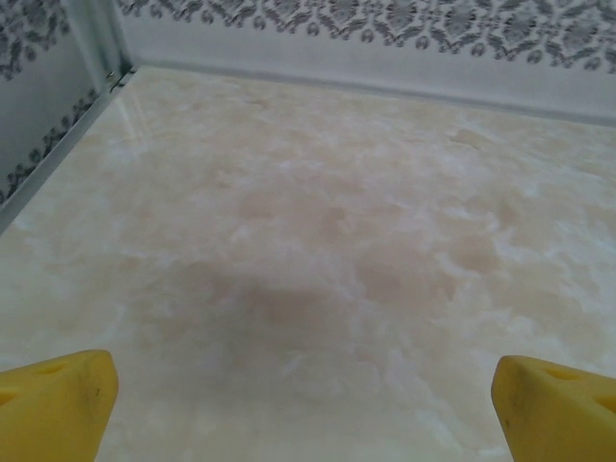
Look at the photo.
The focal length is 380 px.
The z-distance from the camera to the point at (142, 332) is 235 mm.
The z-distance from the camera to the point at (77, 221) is 289 mm.
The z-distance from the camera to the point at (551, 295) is 265 mm.
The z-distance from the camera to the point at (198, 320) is 242 mm.
